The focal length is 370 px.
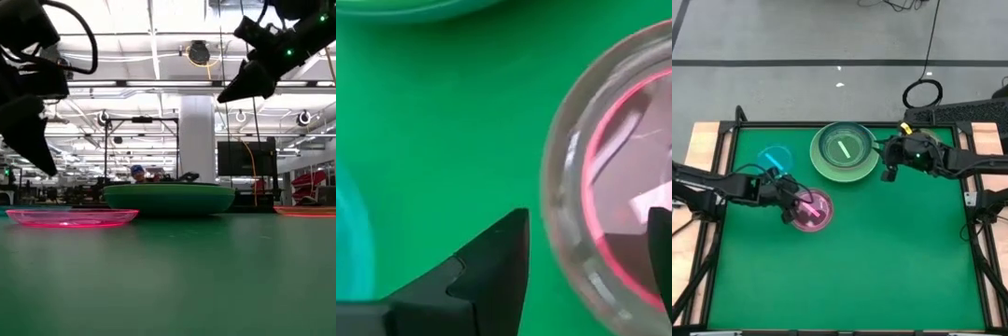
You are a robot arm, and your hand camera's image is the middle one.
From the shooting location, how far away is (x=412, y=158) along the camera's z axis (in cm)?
19.9

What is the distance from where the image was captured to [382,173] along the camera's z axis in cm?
20.0

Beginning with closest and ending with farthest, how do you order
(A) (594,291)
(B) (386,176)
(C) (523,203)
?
(A) (594,291) < (C) (523,203) < (B) (386,176)

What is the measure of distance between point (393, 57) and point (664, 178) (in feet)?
0.532

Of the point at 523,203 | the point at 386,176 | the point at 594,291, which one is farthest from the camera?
the point at 386,176

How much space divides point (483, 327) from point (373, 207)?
0.481ft

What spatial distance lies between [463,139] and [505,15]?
0.075 m

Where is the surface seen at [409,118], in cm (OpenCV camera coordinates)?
(-5.0, -2.7, 20.6)

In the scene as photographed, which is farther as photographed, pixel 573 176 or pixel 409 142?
pixel 409 142

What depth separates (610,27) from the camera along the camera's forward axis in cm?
18.6

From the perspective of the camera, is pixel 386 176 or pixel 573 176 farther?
pixel 386 176

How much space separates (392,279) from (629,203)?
0.117m

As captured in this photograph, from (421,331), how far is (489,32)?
18.9 centimetres

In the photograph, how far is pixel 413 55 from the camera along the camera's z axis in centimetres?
21.6

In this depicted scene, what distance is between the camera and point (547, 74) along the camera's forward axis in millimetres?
190

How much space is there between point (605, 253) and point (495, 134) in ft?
0.262

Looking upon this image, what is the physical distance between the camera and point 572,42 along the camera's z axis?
190mm

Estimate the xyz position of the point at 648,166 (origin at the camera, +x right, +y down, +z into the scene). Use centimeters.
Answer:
(6.6, -0.1, 16.1)

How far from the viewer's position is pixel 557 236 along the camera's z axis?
0.541 feet

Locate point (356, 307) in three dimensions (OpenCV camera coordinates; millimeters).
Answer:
(-14, 13, 37)

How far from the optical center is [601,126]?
17.0 centimetres

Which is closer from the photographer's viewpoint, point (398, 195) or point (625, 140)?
point (625, 140)

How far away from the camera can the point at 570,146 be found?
0.171m
